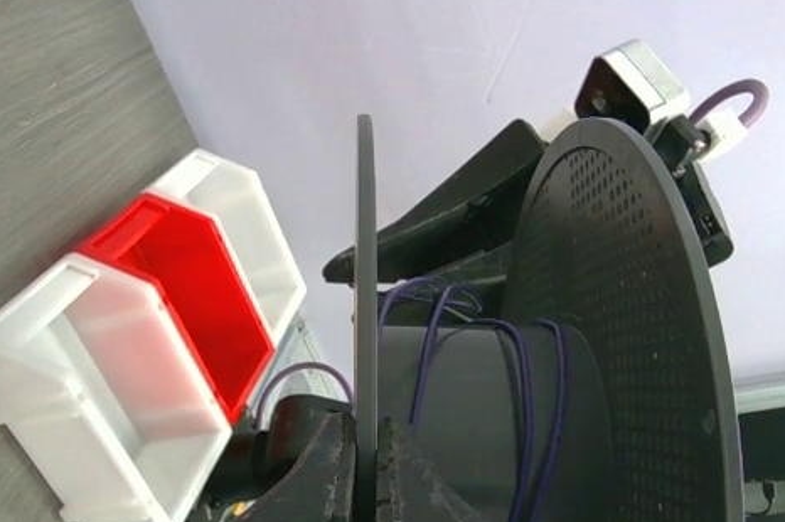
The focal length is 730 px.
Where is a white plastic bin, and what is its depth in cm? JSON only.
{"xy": [63, 378], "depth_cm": 43.9}
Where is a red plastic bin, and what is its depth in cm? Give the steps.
Pixel: (162, 243)
Endpoints: (124, 211), (263, 367)
Apparent size = √((263 − 124)² + (367 − 211)²) = 209 px
True size ≈ 18.3 cm
Distance = focal length × true size / apparent size = 730 × 18.3 / 209 = 63.9 cm
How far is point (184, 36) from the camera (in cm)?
76.9
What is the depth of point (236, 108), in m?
0.805
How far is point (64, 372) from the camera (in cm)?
44.1
